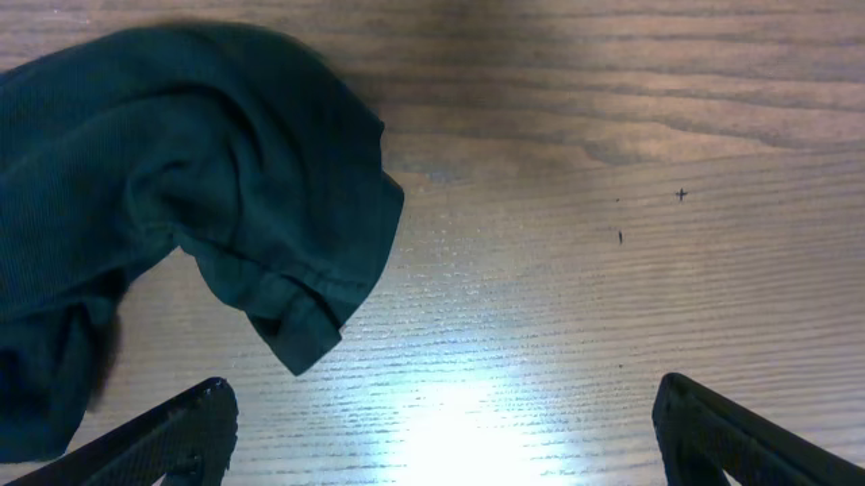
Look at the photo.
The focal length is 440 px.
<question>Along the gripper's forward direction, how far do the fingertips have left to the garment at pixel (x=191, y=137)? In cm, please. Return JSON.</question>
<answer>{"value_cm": 10.8}</answer>
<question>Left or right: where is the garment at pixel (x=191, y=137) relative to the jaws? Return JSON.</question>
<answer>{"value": "left"}</answer>
